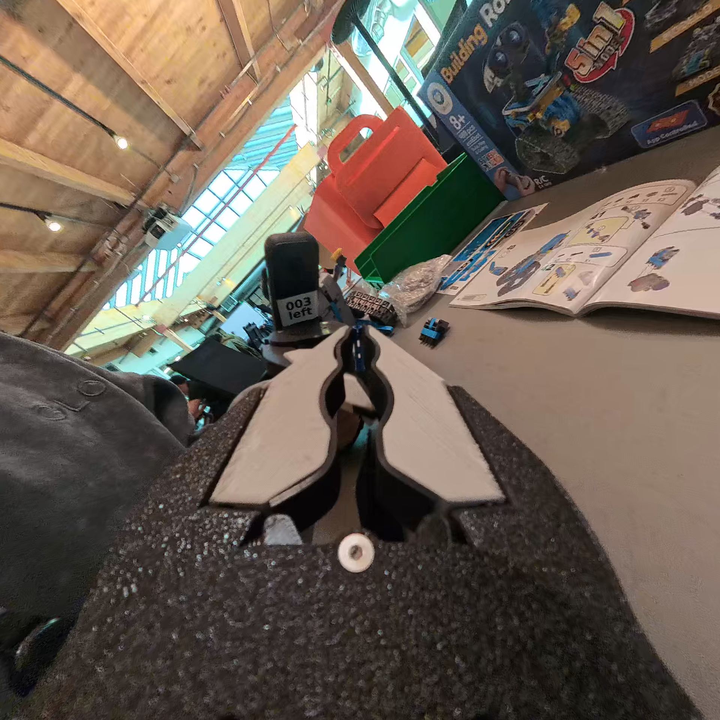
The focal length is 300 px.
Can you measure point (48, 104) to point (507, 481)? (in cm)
approx. 455.8 centimeters
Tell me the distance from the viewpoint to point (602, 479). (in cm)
approx. 13.7 centimeters
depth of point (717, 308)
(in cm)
approx. 14.3 centimeters
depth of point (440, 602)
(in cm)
approx. 4.6 centimeters
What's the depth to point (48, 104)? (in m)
approx. 2.740 meters
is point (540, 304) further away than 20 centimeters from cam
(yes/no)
yes
